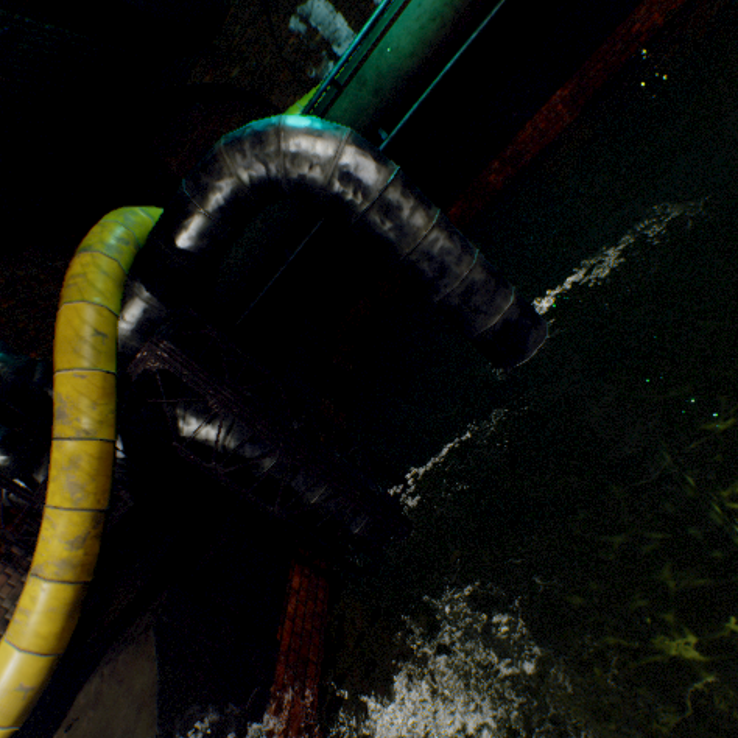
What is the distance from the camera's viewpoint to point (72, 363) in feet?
11.2

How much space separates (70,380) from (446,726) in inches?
177

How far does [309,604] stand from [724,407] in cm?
696

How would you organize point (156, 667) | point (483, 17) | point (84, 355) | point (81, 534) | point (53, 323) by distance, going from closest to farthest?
1. point (156, 667)
2. point (81, 534)
3. point (84, 355)
4. point (483, 17)
5. point (53, 323)

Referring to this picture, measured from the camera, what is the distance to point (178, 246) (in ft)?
14.2

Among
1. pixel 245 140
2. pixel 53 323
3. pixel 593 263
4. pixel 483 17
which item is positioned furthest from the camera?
pixel 593 263

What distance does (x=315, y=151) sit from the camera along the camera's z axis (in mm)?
4077

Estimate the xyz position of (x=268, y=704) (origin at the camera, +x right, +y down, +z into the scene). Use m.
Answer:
(-0.73, 2.42, 3.35)

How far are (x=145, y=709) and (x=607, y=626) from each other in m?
5.66

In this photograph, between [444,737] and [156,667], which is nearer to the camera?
[156,667]

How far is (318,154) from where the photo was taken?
4.08 meters

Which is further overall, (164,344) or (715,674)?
(715,674)

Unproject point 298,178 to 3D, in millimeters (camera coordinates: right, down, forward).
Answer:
(-593, -1526, 4167)

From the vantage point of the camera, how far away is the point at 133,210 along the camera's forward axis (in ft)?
15.0

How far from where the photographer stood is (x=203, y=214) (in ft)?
13.9

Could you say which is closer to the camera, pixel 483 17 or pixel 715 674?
pixel 715 674

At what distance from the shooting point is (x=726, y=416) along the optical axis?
7.68 metres

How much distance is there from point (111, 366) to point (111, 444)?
1.88ft

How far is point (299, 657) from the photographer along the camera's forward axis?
3.84 m

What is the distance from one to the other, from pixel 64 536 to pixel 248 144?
3236 mm

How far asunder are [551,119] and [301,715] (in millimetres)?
9356

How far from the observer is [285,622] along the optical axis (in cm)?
400

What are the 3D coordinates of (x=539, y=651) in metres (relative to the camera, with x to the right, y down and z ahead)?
(1.76, 2.96, 5.07)
